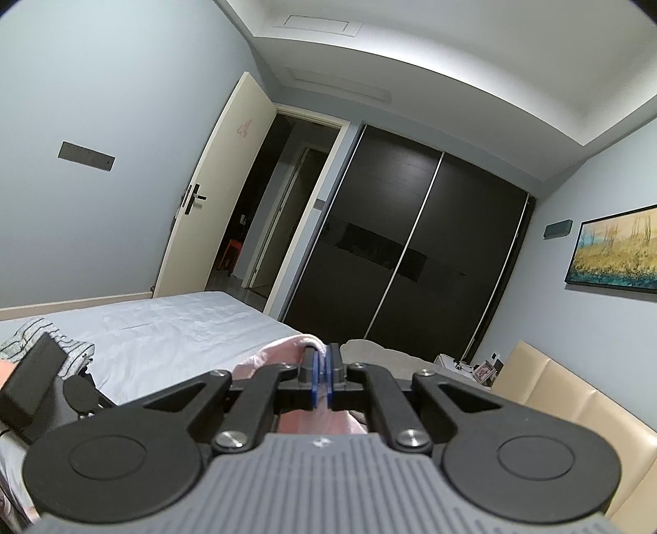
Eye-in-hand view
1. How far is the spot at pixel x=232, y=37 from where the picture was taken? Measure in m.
1.76
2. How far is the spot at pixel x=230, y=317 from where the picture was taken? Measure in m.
1.64
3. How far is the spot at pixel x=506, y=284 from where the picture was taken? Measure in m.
2.45
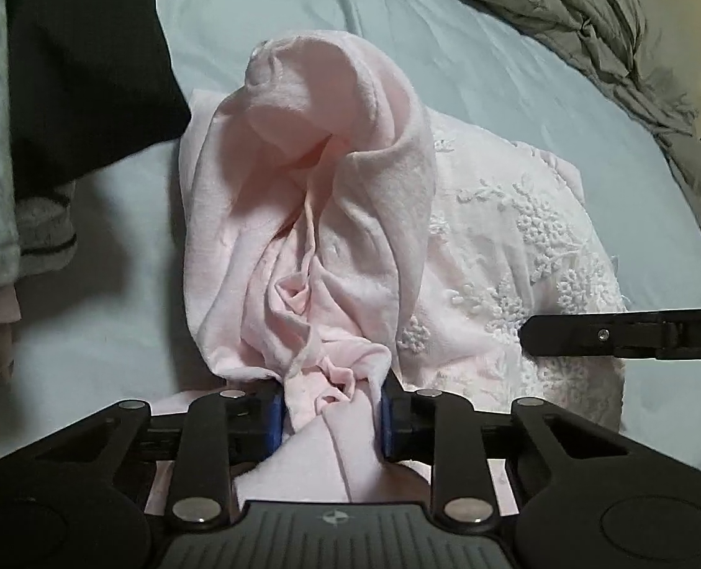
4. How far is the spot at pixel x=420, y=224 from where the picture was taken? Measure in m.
0.13
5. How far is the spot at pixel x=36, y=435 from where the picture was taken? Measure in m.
0.13
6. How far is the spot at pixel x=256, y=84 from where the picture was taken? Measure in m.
0.12
